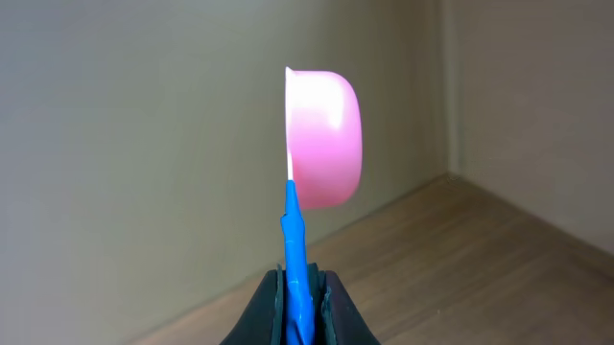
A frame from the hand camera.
is the surface at <416, 50> further away than 40 cm from cam
yep
Between the surface at <59, 81> and the surface at <445, 309>, which is nearer the lens?
The surface at <59, 81>, by the look of it.
Tell me the distance between the surface at <424, 234> and the surface at <59, 81>.
roughly 63.7 cm
Depth reading at the surface at <387, 329>?
Its depth is about 47.8 cm.
Estimate the distance between the camera and the surface at <528, 127>.
50.9 cm, roughly.
Compare the surface at <424, 234> with the surface at <385, 200>: which one is closer to the camera?
It's the surface at <424, 234>.
